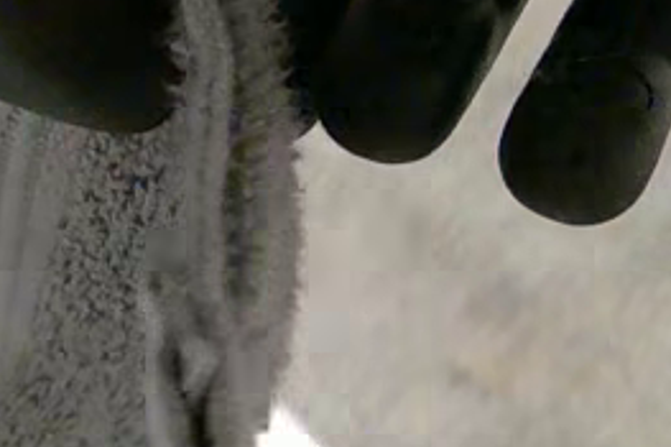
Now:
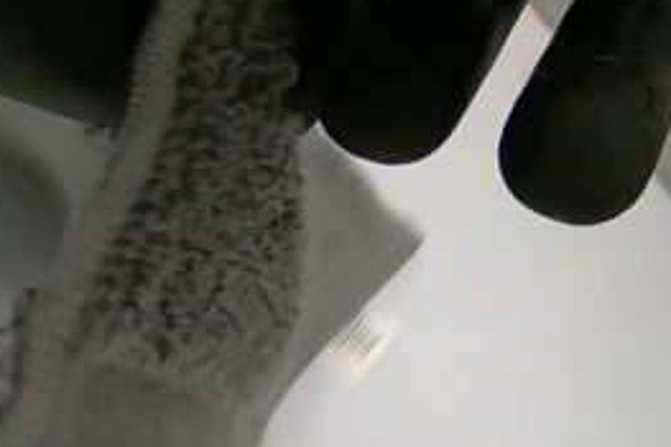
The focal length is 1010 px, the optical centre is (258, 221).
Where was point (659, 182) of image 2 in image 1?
out of view
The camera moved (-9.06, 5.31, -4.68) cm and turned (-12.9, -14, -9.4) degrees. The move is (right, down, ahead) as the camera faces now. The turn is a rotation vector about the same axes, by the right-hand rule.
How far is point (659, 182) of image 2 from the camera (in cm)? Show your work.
Same point in image 1: out of view, so can't triangulate
Estimated depth ≈ 72.5 cm
